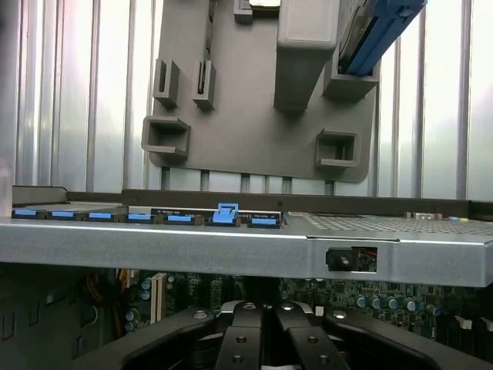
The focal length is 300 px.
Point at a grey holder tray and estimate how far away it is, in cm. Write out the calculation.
Pixel: (236, 132)
Edges: (253, 173), (267, 18)
Size in pixels = √((267 - 253)² + (173 - 18)²) = 156 px
Actual size ≈ 15.2 cm
Distance = focal length · actual size / size in pixels = 300 · 15.2 / 156 = 29.2 cm
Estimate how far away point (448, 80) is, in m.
0.283
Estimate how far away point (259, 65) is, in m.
0.293
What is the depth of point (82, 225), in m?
0.135
